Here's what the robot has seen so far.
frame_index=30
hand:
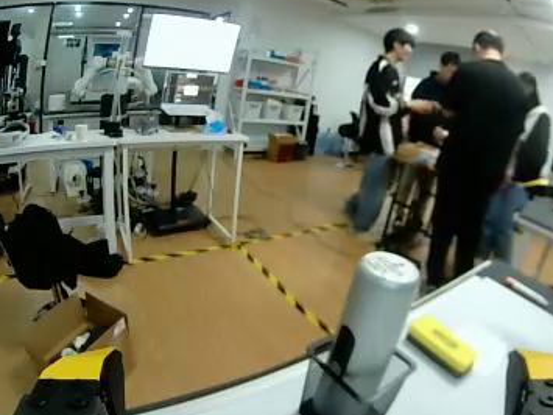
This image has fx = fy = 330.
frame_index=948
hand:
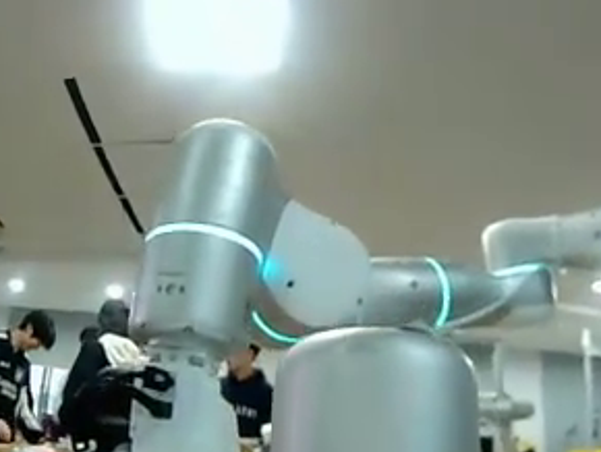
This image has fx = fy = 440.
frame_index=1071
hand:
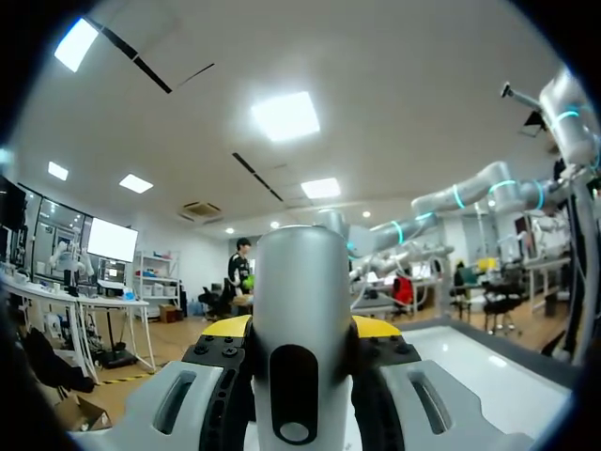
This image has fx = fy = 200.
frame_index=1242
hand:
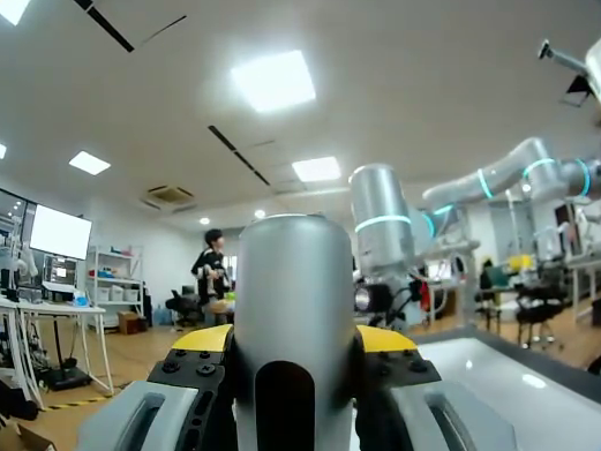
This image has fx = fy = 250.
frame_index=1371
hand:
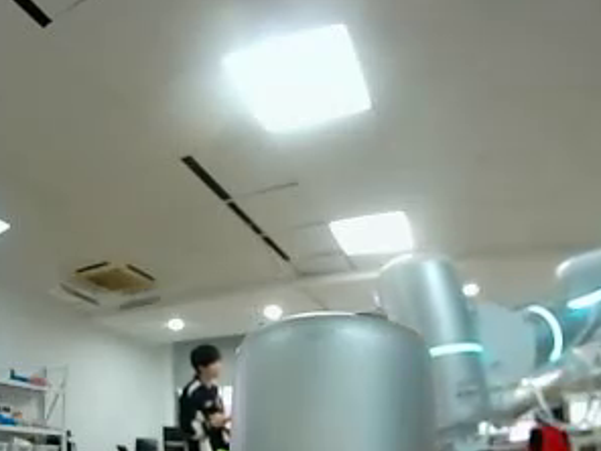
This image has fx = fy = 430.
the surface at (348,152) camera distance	2.70 metres.
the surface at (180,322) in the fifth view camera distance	5.26 metres.
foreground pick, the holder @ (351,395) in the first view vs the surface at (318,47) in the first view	The holder @ (351,395) in the first view.
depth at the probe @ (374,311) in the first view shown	0.21 metres.
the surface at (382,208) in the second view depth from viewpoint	3.09 metres.
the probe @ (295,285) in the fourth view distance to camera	0.08 metres.
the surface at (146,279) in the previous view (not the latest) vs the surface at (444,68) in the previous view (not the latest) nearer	The surface at (444,68) in the previous view (not the latest).
